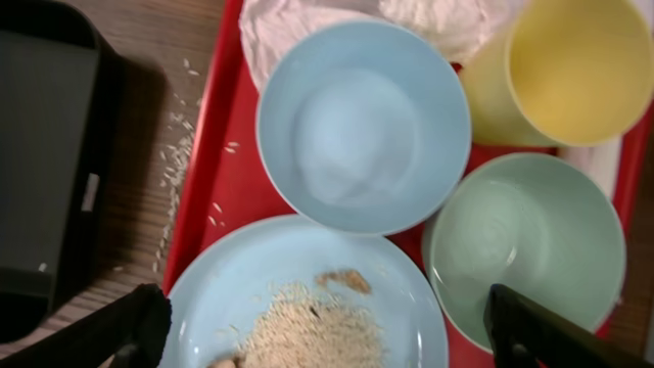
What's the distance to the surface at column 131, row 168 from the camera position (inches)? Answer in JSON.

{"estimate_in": 9}

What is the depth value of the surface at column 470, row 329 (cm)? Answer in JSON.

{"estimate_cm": 20}

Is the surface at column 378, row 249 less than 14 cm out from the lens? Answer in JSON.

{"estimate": false}

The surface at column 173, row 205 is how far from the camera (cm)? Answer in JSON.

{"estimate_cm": 22}

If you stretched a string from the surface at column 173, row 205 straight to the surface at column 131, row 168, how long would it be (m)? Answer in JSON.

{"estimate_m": 0.04}

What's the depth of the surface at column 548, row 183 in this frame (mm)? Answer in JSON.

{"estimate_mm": 214}

